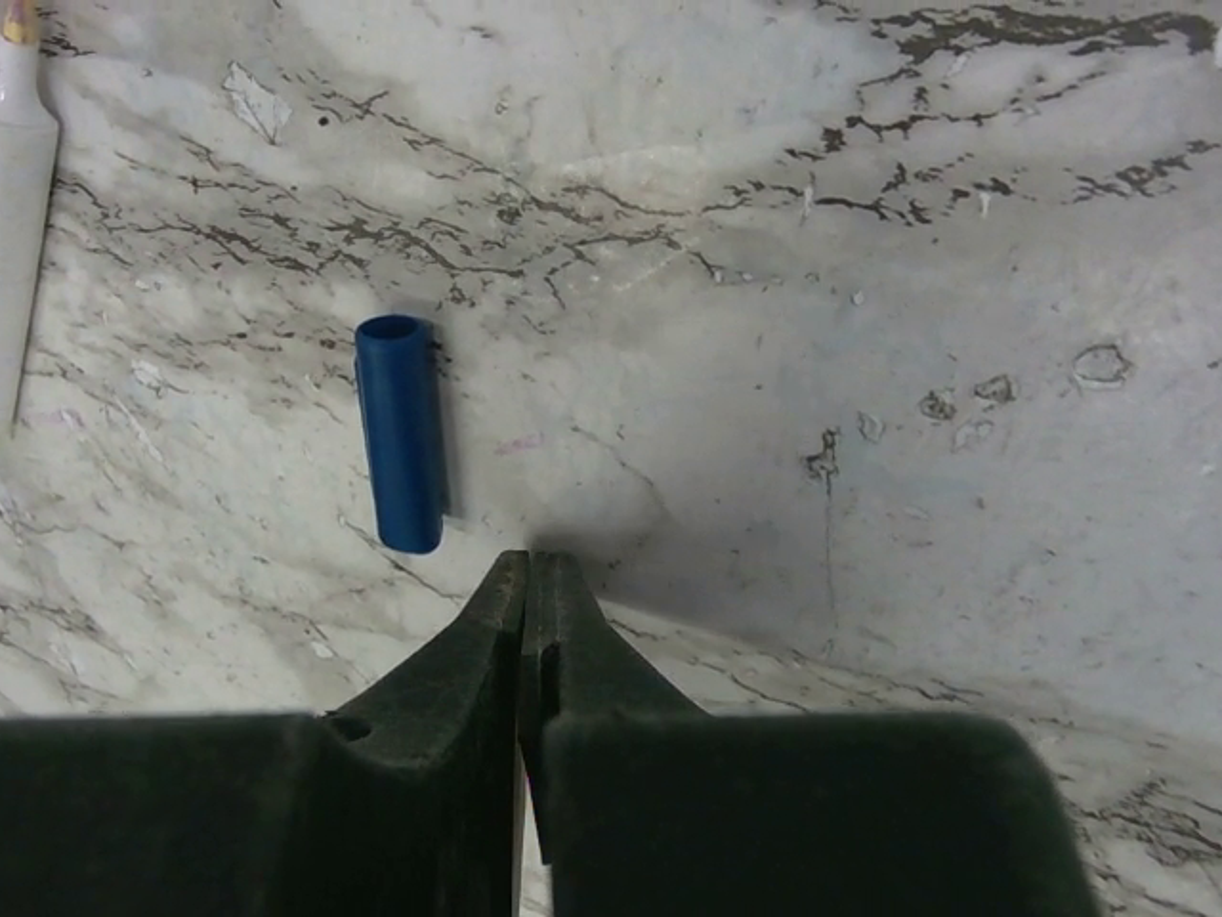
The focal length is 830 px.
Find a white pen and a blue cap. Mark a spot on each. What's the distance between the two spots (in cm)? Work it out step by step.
White pen: at (0, 249), depth ≈ 14.9 cm
Blue cap: at (398, 434), depth ≈ 13.6 cm
Gap in the image plane ≈ 8.3 cm
Depth gap = 14.9 − 13.6 = 1.3 cm
Straight-line distance = √(gap in the image plane² + depth gap²) = √(8.3² + 1.3²) = 8.4 cm
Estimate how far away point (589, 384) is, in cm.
12.8
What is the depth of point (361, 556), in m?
0.172
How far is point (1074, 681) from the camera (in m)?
0.123
